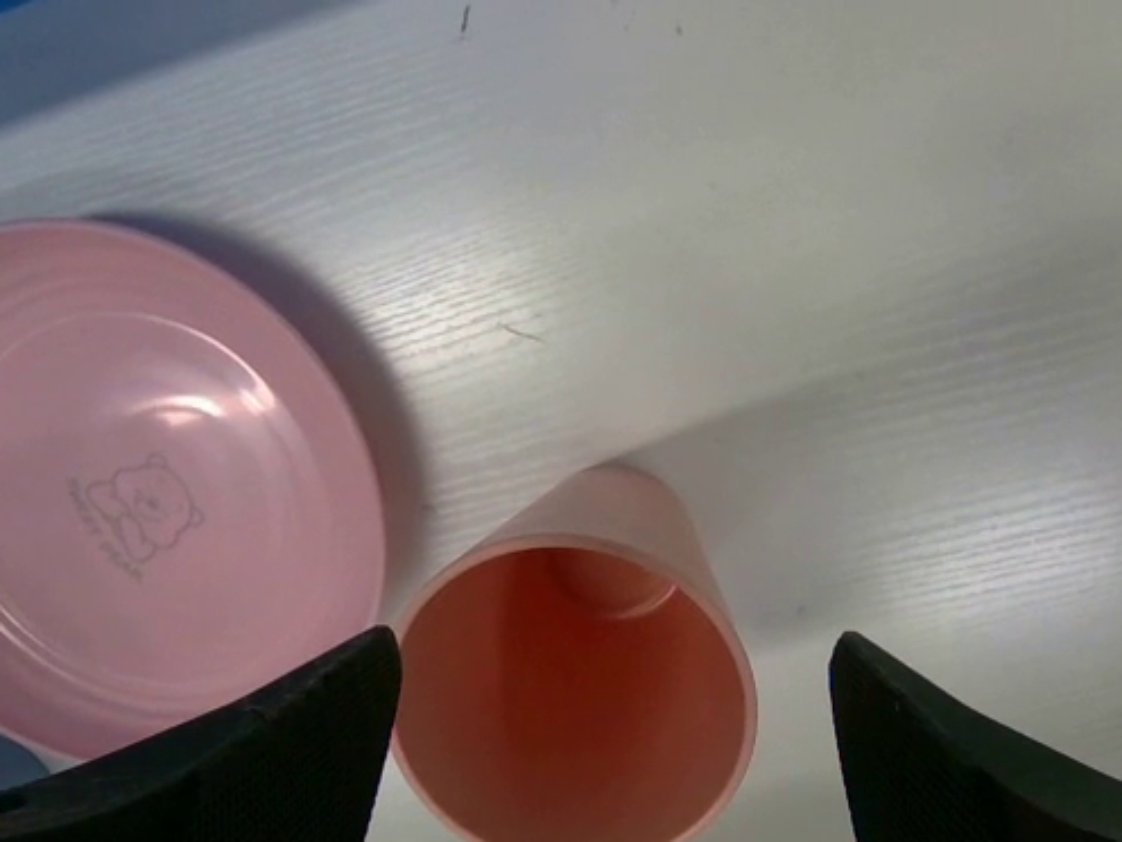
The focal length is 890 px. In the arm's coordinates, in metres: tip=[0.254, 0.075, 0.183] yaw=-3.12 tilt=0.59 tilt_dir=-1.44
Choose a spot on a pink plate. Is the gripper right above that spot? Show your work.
Pink plate: at (145, 521)
Going straight down, the gripper lands at: (638, 560)
Error right in the image ≈ -0.194 m
Error up in the image ≈ -0.026 m, after correcting for the viewing angle (in raw pixels, the point is above the landing spot)
Image right, in the arm's axes = (cos(yaw), sin(yaw)) = (cos(-3.12), sin(-3.12)) = (-1.000, -0.022)
Image up, in the arm's axes = (-sin(yaw), cos(yaw)) = (0.022, -1.000)
Move = error right * image right + error up * image up = -0.194 * (-1.000, -0.022) + (-0.026) * (0.022, -1.000) = (0.193, 0.030) m
Target = tip + move = (0.254, 0.075) + (0.193, 0.030) = (0.447, 0.105) m
Length of the move = sqrt(0.193^2 + 0.030^2) = 0.195 m
Lined up (within 0.02 m)? 0.195 >= 0.02, so no
